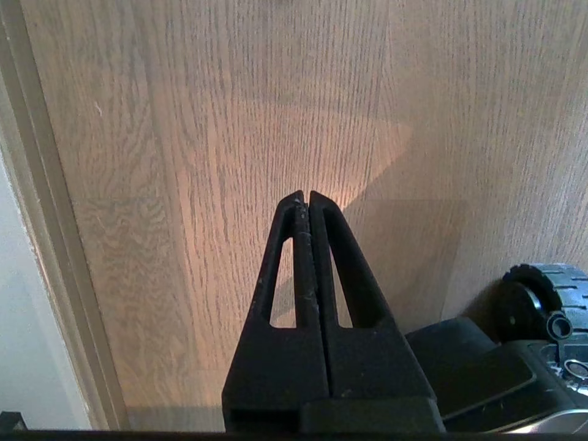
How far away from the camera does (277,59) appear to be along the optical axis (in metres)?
0.428

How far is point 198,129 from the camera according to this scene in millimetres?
455

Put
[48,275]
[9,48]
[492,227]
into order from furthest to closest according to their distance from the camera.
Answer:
[492,227], [48,275], [9,48]

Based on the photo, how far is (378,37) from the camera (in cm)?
42.3

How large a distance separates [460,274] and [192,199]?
37.8cm

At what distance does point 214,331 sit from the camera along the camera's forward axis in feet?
1.933

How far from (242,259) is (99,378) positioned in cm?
28.2

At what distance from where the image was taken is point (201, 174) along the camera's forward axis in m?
0.480

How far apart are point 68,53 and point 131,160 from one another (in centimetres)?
12.8

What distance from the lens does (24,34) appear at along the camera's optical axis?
0.391 metres

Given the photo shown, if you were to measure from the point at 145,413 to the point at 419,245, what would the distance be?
530mm

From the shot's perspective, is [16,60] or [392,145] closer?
[16,60]

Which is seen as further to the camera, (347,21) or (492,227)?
(492,227)

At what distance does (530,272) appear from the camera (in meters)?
0.502

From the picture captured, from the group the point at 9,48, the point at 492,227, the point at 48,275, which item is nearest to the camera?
the point at 9,48

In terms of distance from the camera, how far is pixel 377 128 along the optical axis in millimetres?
467

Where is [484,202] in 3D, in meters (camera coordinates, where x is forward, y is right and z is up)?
(0.515, 0.239, 0.022)

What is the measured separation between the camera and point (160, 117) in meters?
0.445

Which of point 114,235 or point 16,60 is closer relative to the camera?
point 16,60

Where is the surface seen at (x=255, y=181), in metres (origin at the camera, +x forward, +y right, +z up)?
(0.488, -0.048, 0.047)

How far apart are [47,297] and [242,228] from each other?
24.8 centimetres

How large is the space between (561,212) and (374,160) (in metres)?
0.256

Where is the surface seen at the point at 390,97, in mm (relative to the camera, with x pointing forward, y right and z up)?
(452, 106, 136)
